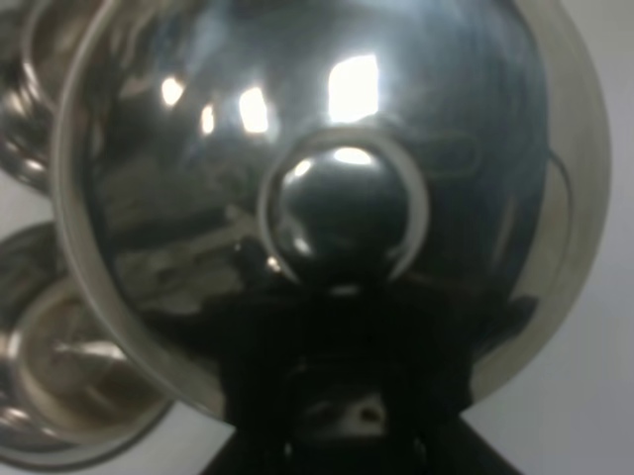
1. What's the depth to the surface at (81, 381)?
23.8 centimeters.
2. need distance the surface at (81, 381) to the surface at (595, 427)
25.1 centimeters.
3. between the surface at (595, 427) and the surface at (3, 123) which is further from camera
The surface at (595, 427).
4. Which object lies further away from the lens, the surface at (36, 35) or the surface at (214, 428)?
The surface at (214, 428).
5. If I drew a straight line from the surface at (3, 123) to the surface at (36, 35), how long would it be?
3.6 centimeters.
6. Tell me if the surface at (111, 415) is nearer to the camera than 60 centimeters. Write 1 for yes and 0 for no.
1
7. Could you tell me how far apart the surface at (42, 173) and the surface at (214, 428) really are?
14.5 centimeters.
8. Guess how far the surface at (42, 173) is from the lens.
24.6 centimeters.
